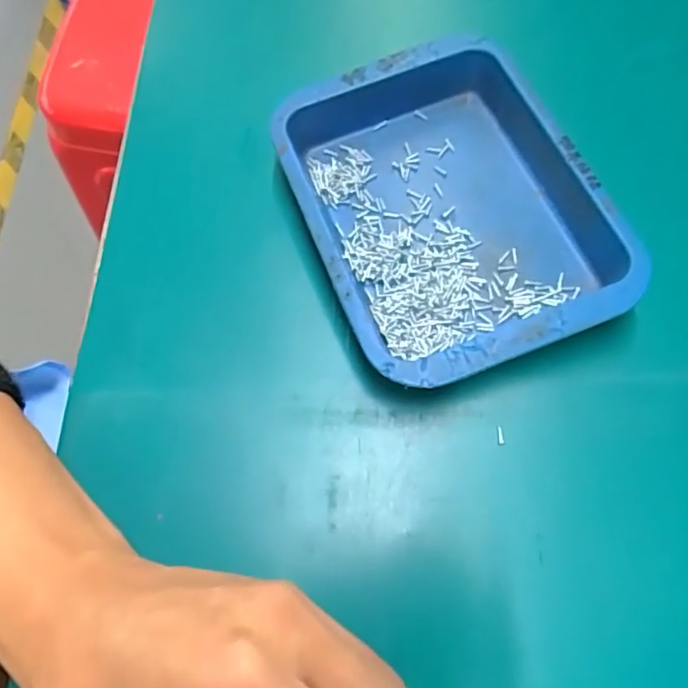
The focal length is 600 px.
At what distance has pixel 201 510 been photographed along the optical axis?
0.239 metres

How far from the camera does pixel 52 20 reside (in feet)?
4.212

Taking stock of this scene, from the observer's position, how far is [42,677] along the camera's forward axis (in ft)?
0.569

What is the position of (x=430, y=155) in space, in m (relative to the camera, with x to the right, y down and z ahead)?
(0.041, -0.091, 0.290)

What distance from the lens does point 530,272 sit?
0.262 metres

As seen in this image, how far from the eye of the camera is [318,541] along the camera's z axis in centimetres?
23.4

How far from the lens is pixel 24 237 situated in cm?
168.1

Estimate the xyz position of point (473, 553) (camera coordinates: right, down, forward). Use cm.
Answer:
(5.0, 8.0, 23.1)

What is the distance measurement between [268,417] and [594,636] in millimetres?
149

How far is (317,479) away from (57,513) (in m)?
0.094

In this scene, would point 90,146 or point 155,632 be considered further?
point 90,146

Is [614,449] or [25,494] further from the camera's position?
[614,449]

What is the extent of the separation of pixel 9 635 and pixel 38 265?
1.776 metres

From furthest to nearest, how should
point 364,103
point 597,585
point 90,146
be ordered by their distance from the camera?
point 90,146 > point 364,103 > point 597,585

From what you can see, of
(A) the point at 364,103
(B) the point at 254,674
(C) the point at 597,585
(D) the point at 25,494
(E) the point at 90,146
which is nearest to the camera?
(B) the point at 254,674

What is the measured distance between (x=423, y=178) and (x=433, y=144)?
0.020 meters

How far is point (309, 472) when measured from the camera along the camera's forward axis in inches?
9.54

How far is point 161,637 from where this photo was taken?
0.544 ft

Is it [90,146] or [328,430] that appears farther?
[90,146]

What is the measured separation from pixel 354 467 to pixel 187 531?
0.230 ft

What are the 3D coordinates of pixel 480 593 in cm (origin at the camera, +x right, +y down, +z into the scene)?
(5.2, 9.5, 22.9)

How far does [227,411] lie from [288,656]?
0.113 m

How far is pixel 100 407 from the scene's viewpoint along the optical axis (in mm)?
252
